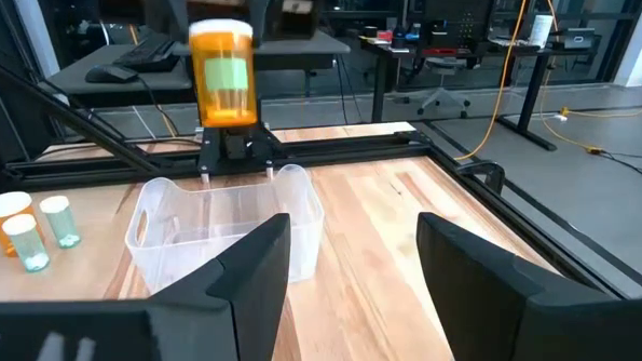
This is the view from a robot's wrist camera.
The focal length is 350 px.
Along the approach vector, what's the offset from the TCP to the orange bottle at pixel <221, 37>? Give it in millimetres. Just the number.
147
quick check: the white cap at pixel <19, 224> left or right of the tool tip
left
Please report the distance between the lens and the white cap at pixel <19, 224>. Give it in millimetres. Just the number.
367
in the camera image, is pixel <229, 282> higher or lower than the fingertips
lower
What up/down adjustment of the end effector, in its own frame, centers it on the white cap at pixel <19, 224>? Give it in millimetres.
down 131
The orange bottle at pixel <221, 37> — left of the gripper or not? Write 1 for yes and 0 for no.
1
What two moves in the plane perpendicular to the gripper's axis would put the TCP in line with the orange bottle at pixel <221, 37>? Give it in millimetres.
left 80; up 55
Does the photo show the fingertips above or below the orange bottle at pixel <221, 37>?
below
